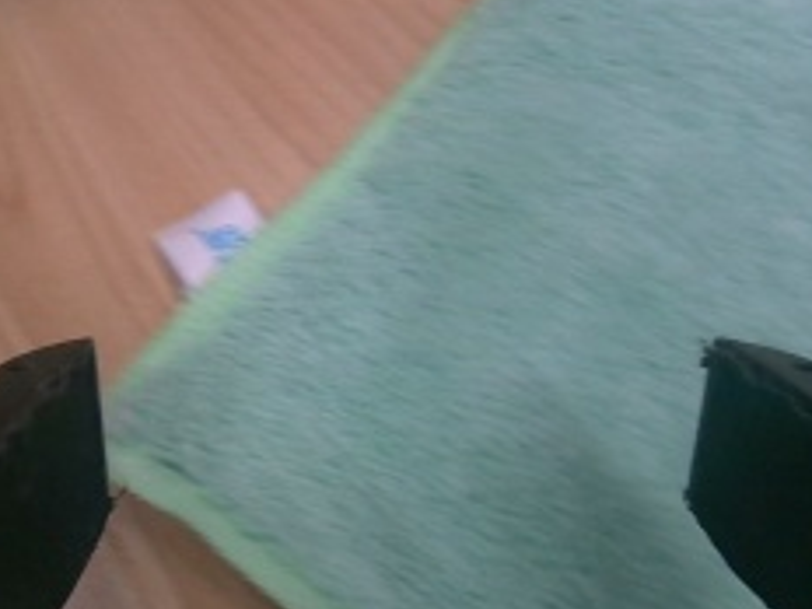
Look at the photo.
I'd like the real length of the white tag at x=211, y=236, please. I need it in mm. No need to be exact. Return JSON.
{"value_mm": 20}

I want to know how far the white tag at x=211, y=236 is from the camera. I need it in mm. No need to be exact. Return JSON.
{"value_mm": 153}

